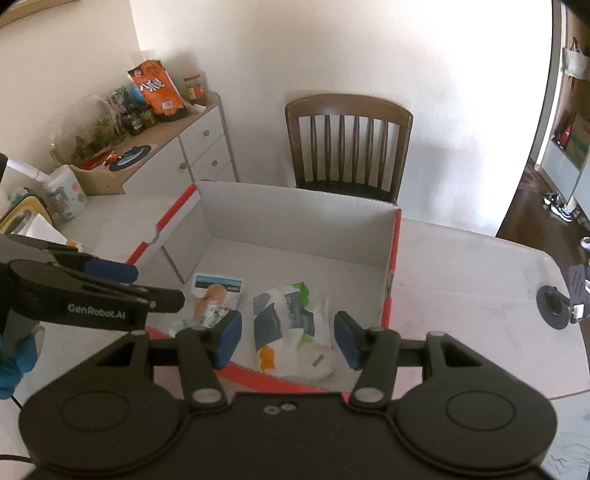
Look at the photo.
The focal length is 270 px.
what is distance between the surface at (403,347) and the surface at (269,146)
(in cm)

112.5 centimeters

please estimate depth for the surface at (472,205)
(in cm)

101.2 centimeters

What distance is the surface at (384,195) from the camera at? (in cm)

100.1 centimeters

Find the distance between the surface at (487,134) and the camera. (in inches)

30.3 inches

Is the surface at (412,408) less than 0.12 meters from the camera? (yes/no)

Yes

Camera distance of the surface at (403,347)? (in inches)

3.3 inches

